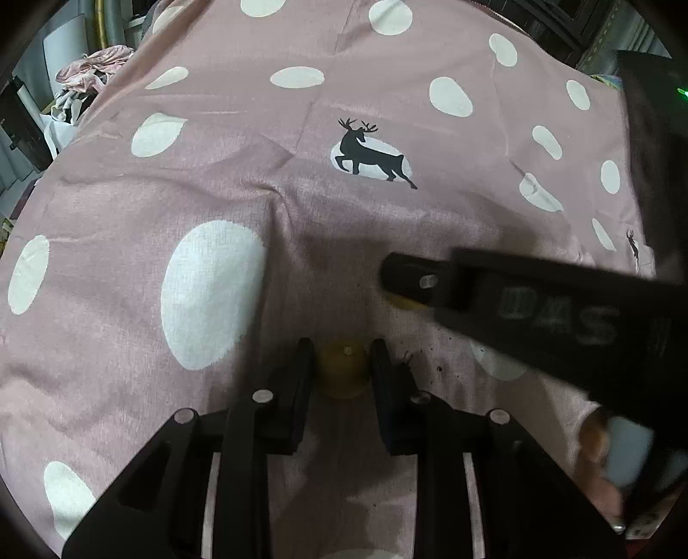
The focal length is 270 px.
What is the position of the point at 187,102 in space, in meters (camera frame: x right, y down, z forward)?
(-0.170, -0.192, 0.196)

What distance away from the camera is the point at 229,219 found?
0.114 meters

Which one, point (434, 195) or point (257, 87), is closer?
point (434, 195)

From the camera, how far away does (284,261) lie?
0.424 ft

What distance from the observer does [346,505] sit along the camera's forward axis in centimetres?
9.1

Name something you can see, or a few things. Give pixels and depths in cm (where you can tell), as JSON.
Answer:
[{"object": "small brownish-yellow fruit", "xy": [342, 370], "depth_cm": 10.4}, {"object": "pink polka-dot cloth", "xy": [128, 301], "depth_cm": 10.9}, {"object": "yellow fruit", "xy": [404, 303]}]

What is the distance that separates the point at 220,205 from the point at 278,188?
0.032 meters

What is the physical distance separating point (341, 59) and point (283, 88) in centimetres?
11.1

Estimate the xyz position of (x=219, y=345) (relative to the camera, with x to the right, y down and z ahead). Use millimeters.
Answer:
(-49, 25, 92)

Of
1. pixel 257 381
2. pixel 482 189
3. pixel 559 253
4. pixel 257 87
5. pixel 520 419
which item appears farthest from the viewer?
pixel 257 87

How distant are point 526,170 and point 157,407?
399mm

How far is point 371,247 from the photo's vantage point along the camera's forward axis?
0.143 m

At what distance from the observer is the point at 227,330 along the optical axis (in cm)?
9.5

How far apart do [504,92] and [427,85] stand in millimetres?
144

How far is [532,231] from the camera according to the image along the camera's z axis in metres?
0.162

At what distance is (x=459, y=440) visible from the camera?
0.183 ft

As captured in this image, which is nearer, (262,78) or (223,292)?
(223,292)

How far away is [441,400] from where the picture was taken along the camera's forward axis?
7.4 cm
